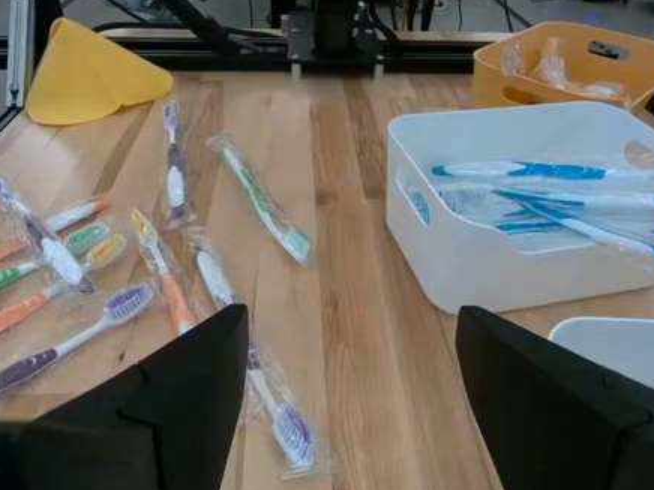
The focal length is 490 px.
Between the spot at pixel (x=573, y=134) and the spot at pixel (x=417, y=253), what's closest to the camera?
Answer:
The spot at pixel (x=417, y=253).
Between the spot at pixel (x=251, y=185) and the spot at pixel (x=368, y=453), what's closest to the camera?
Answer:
The spot at pixel (x=368, y=453).
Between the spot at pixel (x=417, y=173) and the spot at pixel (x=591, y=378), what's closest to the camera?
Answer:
The spot at pixel (x=591, y=378).
